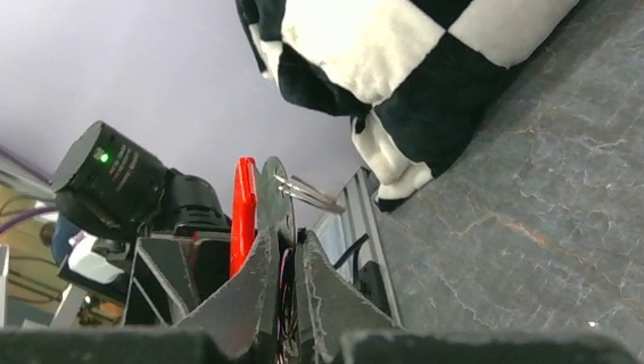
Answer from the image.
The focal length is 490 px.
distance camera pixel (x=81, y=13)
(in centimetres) 64.0 cm
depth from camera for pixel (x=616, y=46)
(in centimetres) 44.0 cm
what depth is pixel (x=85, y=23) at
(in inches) 25.5 in
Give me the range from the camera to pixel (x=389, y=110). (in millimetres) 537 mm
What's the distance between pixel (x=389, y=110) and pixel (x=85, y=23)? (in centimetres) 43.0 cm
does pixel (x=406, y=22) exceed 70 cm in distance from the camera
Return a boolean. false
